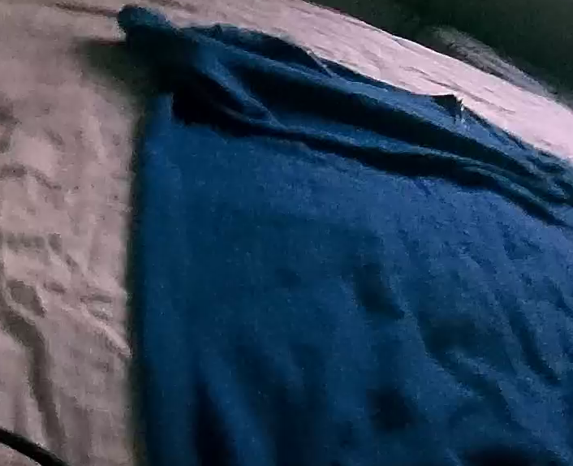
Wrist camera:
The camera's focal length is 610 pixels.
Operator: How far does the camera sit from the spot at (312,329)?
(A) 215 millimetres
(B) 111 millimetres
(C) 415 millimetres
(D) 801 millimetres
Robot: (A)
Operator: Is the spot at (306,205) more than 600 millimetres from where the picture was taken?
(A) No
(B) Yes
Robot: (A)
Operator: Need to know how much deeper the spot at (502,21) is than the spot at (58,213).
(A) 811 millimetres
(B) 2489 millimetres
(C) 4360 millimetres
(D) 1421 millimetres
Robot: (D)
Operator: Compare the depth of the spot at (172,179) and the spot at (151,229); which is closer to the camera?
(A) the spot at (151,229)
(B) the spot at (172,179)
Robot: (A)
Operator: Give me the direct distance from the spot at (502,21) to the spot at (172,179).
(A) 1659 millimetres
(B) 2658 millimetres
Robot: (A)
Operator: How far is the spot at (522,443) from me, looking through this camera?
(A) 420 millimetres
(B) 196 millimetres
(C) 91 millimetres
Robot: (B)
